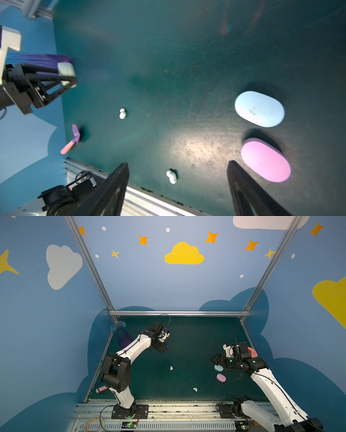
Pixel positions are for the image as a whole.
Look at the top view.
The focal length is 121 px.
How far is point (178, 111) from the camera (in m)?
0.27
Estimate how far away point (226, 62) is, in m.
0.21
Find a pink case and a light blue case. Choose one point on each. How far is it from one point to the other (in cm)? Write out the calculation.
Pink case: pixel (265, 162), depth: about 16.8 cm
Light blue case: pixel (259, 108), depth: about 16.6 cm
Difference across the image: about 7.0 cm
Depth difference = 16.8 - 16.6 = 0.2 cm
Distance = sqrt(difference across the image^2 + depth difference^2) = sqrt(7.0^2 + 0.2^2) = 7.0 cm
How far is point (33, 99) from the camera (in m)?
0.24
